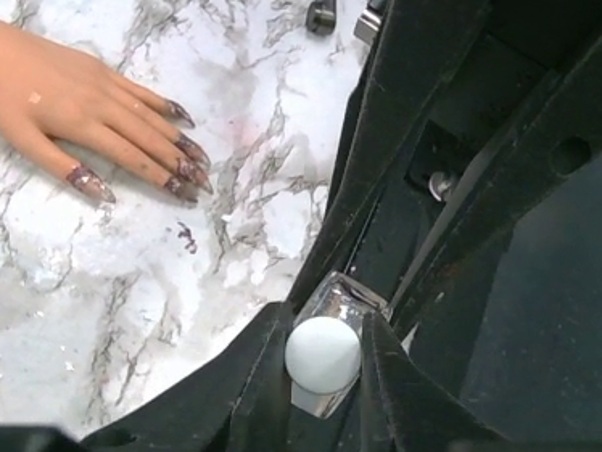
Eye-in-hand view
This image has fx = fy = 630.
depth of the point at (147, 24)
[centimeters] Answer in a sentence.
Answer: The distance between the lens and the point at (147, 24) is 51.7 cm.
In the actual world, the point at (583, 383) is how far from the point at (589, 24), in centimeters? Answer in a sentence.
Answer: A straight line from the point at (583, 383) to the point at (589, 24) would be 47.2 cm long.
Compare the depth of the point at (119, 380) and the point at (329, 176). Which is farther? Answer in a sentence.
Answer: Measured from the camera, the farther of the point at (119, 380) and the point at (329, 176) is the point at (329, 176).
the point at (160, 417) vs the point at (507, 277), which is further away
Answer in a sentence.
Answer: Checking the point at (160, 417) against the point at (507, 277), the farther from the camera turns out to be the point at (507, 277).
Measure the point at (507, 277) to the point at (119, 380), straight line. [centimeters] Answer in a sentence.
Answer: distance from the point at (507, 277) to the point at (119, 380) is roughly 33.0 cm
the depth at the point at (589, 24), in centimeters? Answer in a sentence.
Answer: The estimated depth of the point at (589, 24) from the camera is 13.7 cm.
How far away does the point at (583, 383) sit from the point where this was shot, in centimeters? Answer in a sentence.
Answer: The point at (583, 383) lies at roughly 53.1 cm from the camera.
